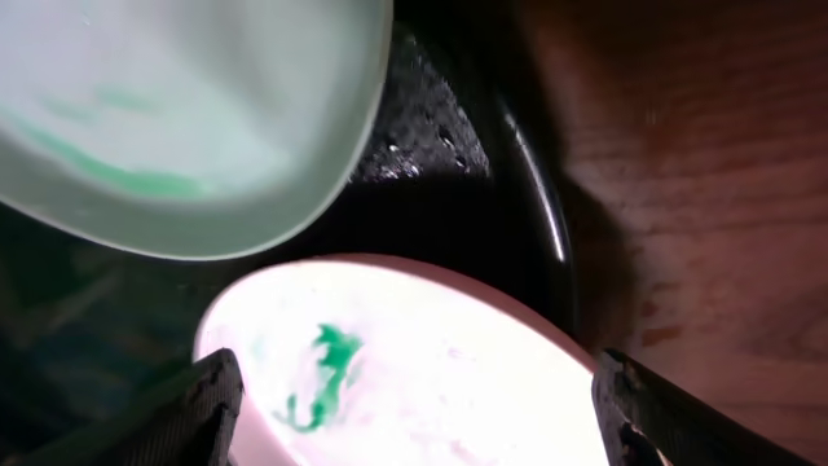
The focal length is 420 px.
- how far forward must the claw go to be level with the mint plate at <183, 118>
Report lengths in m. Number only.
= 0.065
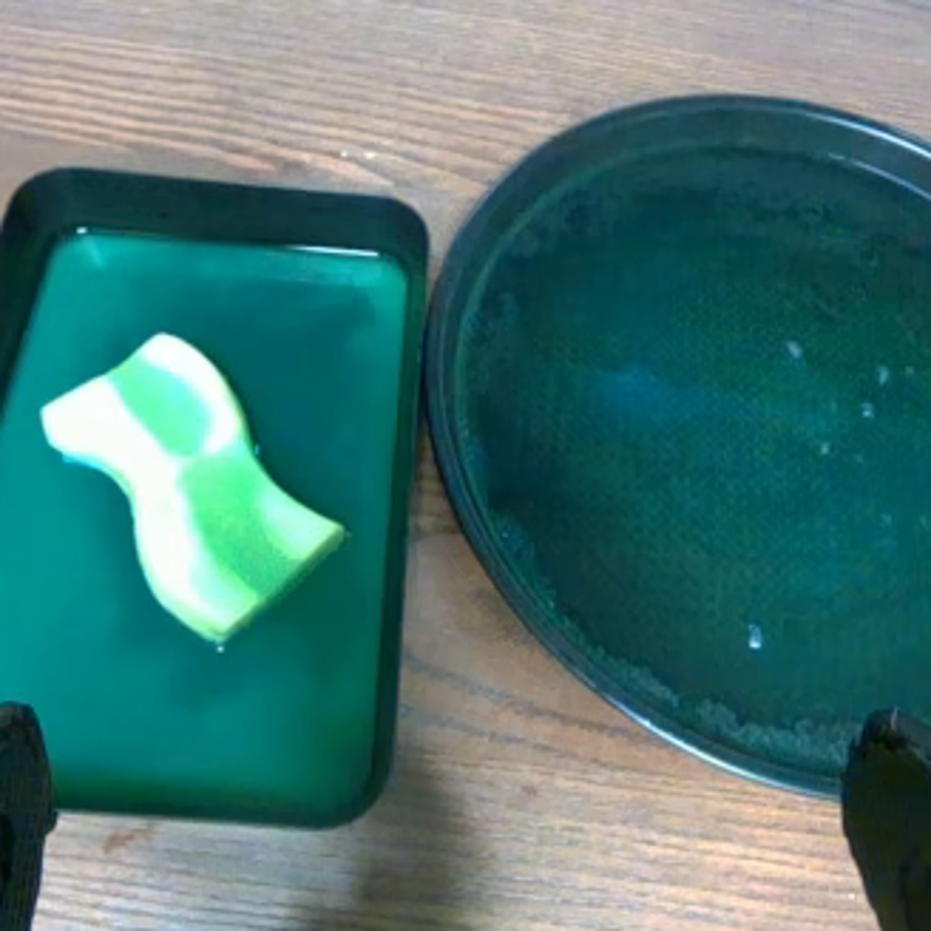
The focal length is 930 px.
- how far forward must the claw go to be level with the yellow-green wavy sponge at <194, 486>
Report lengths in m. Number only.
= 0.245
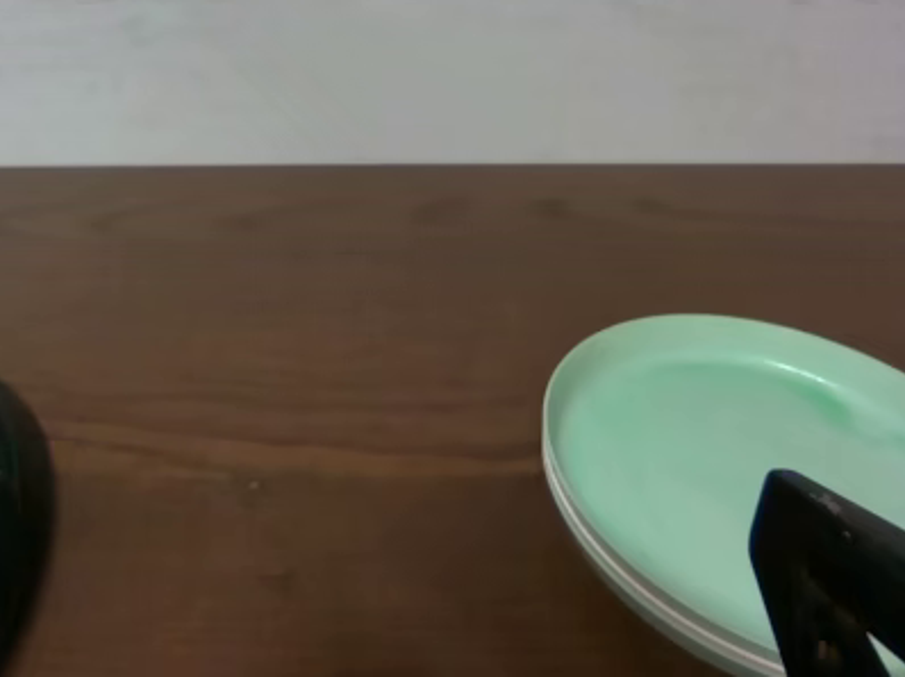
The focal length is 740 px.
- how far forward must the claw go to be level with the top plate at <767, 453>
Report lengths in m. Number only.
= 0.187
